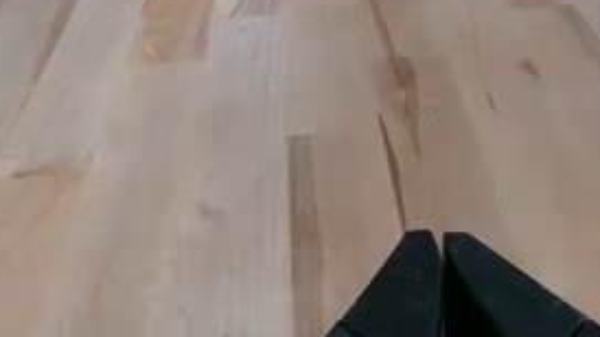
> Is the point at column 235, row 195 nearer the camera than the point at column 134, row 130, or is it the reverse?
The point at column 235, row 195
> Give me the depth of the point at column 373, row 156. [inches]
12.5 in
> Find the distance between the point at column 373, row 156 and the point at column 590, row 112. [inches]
4.2 in
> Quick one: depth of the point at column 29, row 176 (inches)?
12.9 in
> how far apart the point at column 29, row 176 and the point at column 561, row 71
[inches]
10.3 in
